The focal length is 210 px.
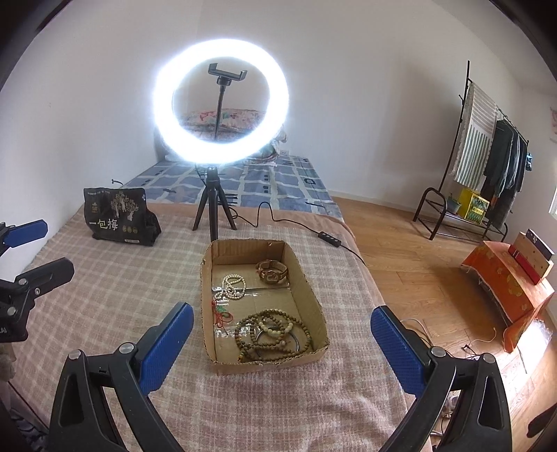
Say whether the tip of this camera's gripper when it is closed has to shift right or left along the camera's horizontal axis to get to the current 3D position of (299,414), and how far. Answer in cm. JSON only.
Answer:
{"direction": "right", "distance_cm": 2.6}

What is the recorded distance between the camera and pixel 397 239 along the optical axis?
1.40 metres

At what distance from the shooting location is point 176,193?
75.6 cm

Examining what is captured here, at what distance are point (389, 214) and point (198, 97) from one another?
6.271 feet

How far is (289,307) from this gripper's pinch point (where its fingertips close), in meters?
0.28

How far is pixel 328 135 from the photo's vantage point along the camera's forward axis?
5.149ft

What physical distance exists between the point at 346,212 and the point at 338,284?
4.198 ft

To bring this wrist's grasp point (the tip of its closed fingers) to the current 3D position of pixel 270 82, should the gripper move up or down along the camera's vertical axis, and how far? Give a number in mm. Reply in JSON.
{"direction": "up", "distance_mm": 333}

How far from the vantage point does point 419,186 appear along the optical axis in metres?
1.79

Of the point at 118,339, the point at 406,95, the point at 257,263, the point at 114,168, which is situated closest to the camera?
the point at 118,339

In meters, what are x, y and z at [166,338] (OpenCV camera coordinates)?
(-0.050, 0.043, 0.078)

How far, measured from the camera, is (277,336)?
324mm

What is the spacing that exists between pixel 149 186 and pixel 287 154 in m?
1.14

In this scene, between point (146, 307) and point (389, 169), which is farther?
point (389, 169)

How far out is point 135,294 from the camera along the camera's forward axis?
0.35m

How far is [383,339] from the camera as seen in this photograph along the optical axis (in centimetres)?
8.8

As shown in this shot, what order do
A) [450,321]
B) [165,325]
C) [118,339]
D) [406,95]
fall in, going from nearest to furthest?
[165,325]
[118,339]
[450,321]
[406,95]

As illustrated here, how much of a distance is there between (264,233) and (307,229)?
5.41 inches

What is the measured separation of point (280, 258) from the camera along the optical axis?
47.9 centimetres

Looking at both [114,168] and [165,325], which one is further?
[114,168]

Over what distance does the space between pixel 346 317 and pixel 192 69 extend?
557 mm

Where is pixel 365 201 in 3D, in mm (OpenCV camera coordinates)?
(816, -377, 1910)

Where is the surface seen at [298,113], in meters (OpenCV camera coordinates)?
(0.149, -1.007, 1.463)

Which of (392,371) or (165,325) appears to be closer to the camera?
(165,325)

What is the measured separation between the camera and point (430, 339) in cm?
69.5

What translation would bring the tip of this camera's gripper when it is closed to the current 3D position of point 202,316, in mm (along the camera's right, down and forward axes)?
(-110, 70, 147)

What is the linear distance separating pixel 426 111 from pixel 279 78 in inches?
75.50
